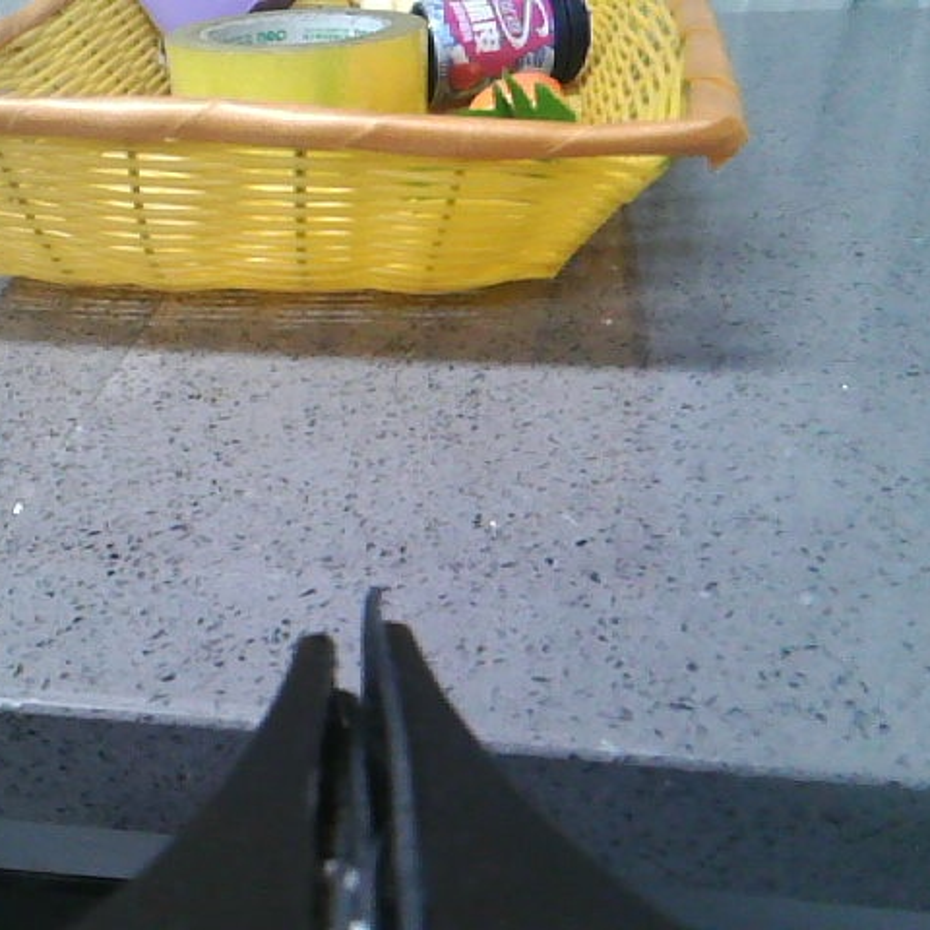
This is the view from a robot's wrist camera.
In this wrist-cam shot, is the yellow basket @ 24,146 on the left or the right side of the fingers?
left

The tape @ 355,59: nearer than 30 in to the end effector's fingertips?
yes

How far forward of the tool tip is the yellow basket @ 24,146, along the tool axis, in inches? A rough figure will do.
7

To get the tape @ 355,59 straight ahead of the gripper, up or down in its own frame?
up

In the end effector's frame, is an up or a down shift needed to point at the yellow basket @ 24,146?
up

